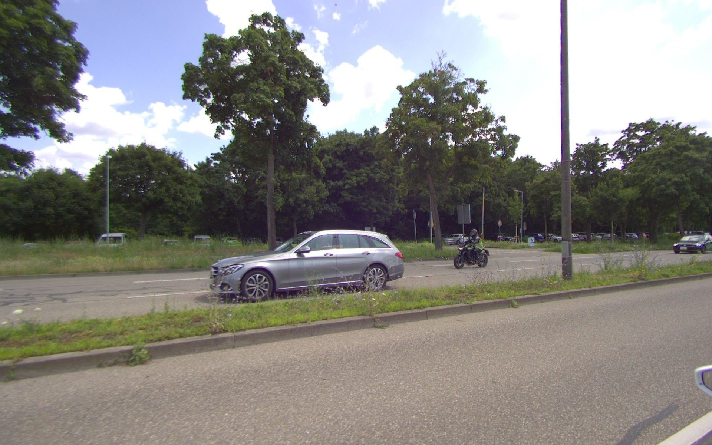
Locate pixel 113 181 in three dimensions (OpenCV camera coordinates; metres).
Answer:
(-22.65, -3.84, 33.69)

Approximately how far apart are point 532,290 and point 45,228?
42.3 metres

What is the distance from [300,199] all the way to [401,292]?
31188mm

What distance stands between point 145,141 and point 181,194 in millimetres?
5112

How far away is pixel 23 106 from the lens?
530 inches

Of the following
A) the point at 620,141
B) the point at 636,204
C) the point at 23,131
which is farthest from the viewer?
the point at 636,204

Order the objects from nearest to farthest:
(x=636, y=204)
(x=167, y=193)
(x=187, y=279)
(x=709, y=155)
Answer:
(x=187, y=279) < (x=167, y=193) < (x=709, y=155) < (x=636, y=204)

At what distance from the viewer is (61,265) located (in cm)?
1352

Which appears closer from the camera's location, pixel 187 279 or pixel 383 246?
pixel 383 246

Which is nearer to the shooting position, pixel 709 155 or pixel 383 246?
pixel 383 246

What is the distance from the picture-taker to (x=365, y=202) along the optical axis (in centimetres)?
4220

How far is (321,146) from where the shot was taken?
44.4 m

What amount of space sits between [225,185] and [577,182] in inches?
1759

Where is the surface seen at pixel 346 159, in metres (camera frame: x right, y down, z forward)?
(-1.46, -7.79, 45.11)

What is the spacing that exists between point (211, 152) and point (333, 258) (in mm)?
37087

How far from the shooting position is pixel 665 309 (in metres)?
6.73

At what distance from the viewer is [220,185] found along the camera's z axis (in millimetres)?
37787

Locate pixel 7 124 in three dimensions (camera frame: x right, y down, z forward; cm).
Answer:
(-1299, -357, 1349)

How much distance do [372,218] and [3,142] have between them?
38.7 meters

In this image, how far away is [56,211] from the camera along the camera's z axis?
106ft

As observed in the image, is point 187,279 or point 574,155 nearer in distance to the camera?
point 187,279

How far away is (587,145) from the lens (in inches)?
1905

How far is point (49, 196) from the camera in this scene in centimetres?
3168
